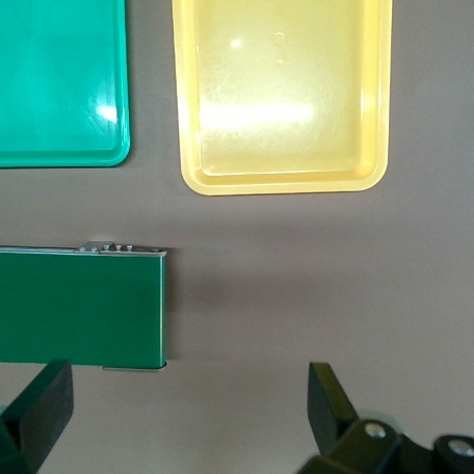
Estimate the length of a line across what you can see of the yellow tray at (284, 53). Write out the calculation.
True size ≈ 26.4 cm
Edges: (177, 85), (388, 85)
Size in the image = 388 - 177 = 211 px
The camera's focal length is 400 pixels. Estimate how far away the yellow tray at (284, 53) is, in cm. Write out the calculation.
Distance from the camera = focal length · true size / size in the image = 400 · 26.4 / 211 = 50.0 cm
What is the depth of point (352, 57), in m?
0.515
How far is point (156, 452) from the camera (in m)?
0.617
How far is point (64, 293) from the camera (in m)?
0.509
